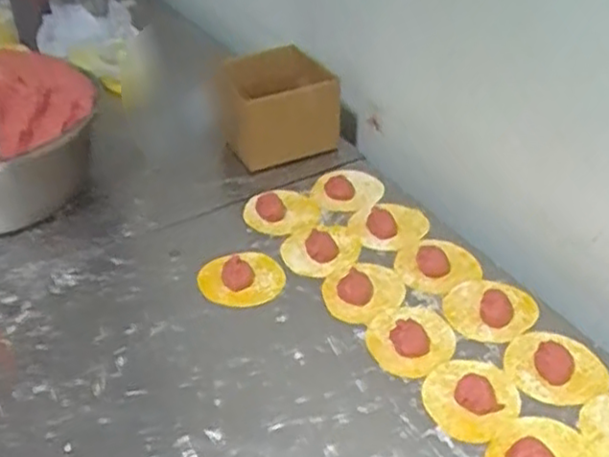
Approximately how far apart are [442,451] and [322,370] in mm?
129

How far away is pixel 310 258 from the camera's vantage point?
0.77 meters

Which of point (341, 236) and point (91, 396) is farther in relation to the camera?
point (341, 236)

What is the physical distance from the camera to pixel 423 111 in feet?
3.00

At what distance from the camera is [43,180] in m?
0.79

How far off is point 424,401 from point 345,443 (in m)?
0.08

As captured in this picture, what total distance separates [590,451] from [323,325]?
0.836ft

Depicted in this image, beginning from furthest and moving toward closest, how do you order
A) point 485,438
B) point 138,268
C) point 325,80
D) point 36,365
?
point 325,80 > point 138,268 > point 36,365 > point 485,438

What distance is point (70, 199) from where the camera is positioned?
84.2cm

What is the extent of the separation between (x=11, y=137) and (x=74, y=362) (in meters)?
0.26

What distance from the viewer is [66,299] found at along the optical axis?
2.406 feet

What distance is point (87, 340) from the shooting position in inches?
27.32

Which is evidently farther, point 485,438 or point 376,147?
point 376,147

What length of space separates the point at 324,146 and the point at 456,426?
0.42m

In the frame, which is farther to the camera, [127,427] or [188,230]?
[188,230]

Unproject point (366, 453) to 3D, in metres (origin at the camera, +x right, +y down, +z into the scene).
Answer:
(0.051, 0.184, 0.596)

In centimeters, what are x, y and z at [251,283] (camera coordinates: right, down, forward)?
(-5.5, 5.7, 75.1)

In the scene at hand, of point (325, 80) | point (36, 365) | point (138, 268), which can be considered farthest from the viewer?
point (325, 80)

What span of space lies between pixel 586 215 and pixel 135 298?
0.45 metres

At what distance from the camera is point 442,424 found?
617 mm

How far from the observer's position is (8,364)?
683 mm

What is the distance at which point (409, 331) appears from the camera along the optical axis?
684mm

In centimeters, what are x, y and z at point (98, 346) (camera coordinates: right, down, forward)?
(-19.8, 11.3, 69.2)
